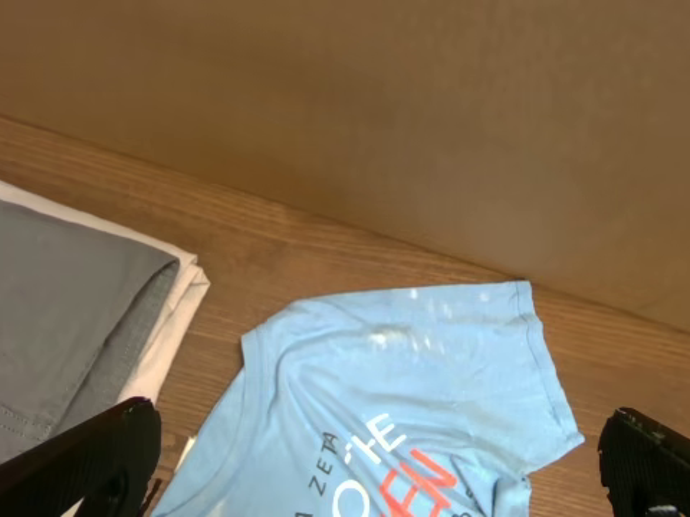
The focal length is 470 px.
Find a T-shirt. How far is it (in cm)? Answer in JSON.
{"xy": [390, 414], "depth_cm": 44.2}
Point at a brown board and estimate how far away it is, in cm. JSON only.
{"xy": [588, 142], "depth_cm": 34.5}
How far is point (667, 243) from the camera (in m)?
0.436
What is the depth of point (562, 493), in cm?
45.6
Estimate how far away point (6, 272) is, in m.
0.346
